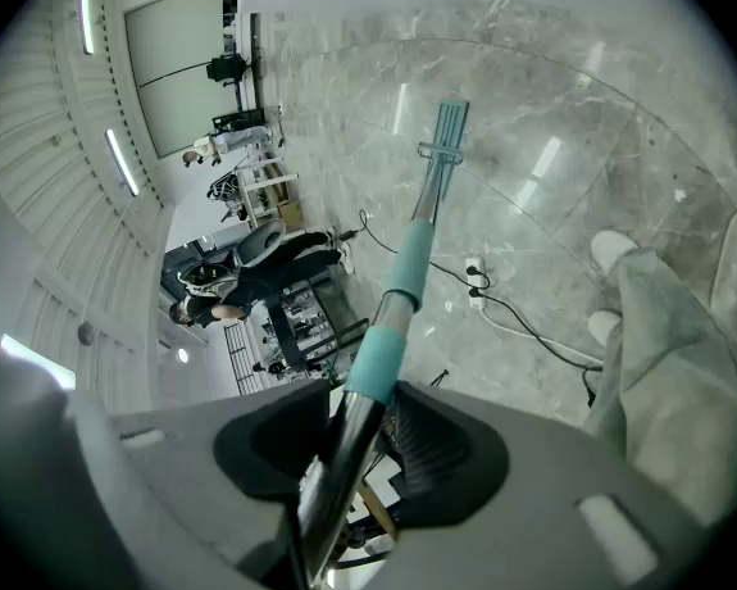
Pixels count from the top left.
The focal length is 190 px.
point (191, 178) or point (500, 159) farther away: point (191, 178)
more distant: point (362, 205) or point (487, 221): point (362, 205)
point (349, 159) distance to camera (centimetres): 105.4
point (508, 139) depth (centimetres): 36.4
